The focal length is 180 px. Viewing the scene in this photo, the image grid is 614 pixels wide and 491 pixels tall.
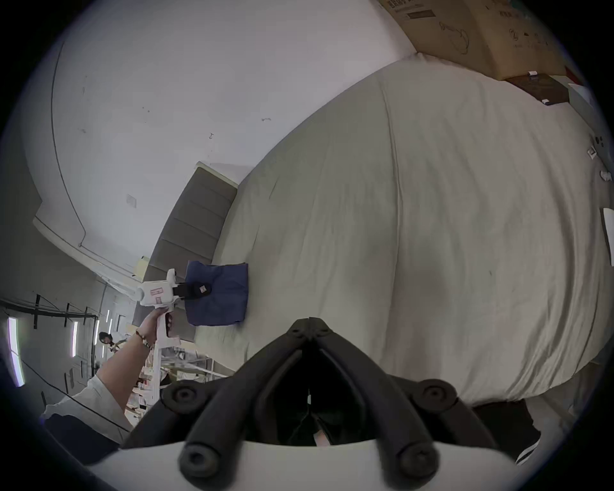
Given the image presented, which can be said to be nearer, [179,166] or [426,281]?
[426,281]

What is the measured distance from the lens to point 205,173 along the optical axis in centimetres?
113.8

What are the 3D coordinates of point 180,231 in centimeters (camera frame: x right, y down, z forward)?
(-74.6, -8.2, 89.9)

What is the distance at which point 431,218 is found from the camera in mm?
225

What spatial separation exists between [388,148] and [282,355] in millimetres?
422

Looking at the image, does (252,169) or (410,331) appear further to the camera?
(252,169)

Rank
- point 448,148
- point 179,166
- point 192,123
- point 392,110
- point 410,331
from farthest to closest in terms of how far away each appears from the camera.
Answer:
point 179,166 → point 192,123 → point 392,110 → point 448,148 → point 410,331

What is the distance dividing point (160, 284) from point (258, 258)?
1.054ft

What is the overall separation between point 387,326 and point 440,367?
0.092m

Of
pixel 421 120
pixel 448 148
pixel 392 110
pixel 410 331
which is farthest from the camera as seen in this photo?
pixel 392 110

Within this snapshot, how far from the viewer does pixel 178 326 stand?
743mm

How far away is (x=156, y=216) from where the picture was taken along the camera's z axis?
1.708 metres

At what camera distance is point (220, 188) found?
3.925 ft

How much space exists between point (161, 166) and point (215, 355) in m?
1.515

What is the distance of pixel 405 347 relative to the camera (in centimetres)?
18.4

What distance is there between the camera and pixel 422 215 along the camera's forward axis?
0.777 feet

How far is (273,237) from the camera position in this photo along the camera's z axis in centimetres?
52.9

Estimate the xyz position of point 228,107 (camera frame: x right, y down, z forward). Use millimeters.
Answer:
(-462, -813, 799)

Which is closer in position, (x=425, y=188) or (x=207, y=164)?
(x=425, y=188)

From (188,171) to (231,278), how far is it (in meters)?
1.214

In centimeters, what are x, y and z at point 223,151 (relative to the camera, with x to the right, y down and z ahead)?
(-58.9, -66.0, 107.6)

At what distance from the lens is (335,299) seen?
29.1 centimetres

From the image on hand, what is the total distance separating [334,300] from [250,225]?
542 millimetres
